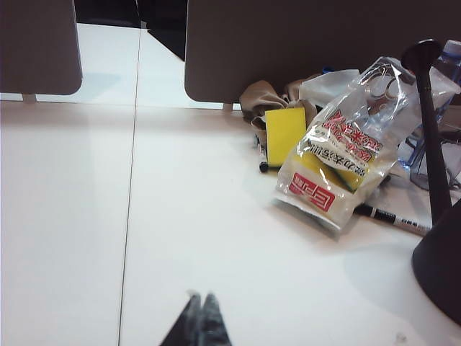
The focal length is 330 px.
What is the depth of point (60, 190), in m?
0.45
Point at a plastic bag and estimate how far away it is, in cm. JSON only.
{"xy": [344, 155], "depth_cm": 45.5}
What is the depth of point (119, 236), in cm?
39.8
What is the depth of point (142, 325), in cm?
31.1
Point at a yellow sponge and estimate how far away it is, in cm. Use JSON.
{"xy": [285, 124], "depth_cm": 57.0}
